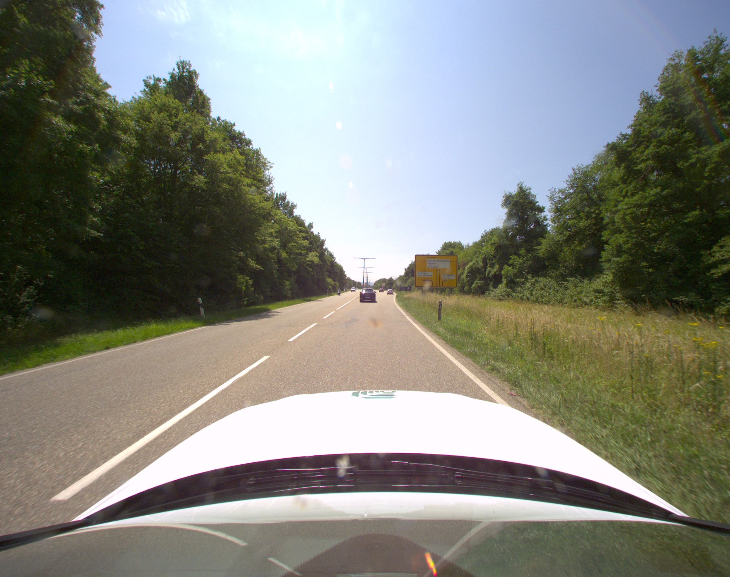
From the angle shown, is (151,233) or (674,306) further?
(674,306)

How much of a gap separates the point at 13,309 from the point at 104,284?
3274mm

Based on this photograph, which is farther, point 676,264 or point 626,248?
point 626,248

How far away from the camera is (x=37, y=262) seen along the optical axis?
8.69 metres

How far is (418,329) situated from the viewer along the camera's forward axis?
399 inches

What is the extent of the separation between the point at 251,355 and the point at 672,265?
72.6 feet

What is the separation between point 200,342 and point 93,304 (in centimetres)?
751

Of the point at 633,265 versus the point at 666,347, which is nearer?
the point at 666,347

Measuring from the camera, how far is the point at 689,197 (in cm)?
1442

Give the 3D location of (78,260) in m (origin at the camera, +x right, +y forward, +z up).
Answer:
(-12.57, 11.76, 1.13)

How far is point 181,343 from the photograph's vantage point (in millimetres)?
7868

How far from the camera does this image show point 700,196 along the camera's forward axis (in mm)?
16296

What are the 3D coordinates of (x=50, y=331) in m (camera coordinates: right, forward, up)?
(-10.97, 9.37, -1.52)

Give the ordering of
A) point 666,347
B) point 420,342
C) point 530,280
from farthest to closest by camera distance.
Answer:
point 530,280 > point 420,342 > point 666,347

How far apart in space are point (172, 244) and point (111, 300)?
3642 millimetres

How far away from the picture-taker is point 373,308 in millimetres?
20376

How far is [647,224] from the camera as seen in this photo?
17.2 meters

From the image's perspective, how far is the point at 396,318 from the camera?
46.1 feet

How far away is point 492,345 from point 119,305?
54.2 ft

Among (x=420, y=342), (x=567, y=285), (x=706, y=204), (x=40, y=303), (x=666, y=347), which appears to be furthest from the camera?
(x=567, y=285)

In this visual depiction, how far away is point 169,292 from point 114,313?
8.23ft

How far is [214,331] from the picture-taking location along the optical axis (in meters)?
9.96

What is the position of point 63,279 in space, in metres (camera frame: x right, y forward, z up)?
(-12.34, 10.99, 0.29)
